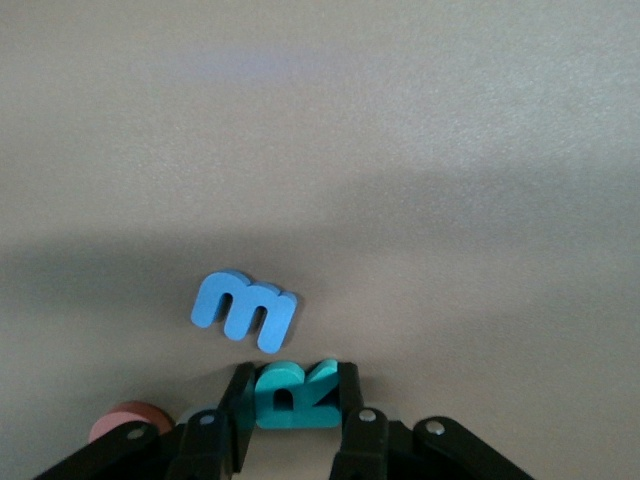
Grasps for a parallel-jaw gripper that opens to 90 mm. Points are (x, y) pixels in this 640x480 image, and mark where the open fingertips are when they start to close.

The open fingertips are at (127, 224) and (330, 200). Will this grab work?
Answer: No

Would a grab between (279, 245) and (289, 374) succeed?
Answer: No

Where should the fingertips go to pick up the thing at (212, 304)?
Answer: [[228, 358], [267, 251]]

